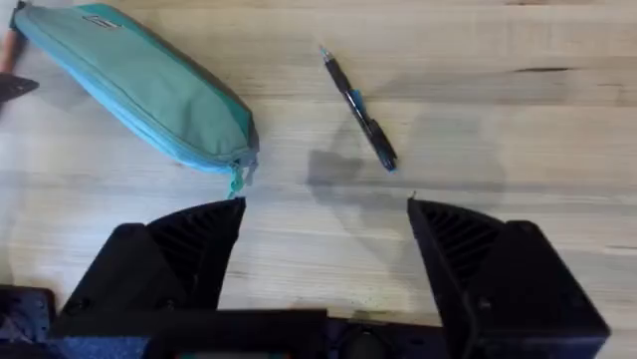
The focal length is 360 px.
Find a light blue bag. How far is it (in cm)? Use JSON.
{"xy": [191, 118], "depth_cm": 32.7}
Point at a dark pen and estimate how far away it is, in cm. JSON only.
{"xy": [372, 130], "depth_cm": 37.1}
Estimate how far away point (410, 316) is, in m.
0.410
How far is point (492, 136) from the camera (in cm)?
36.6
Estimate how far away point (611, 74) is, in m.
0.344
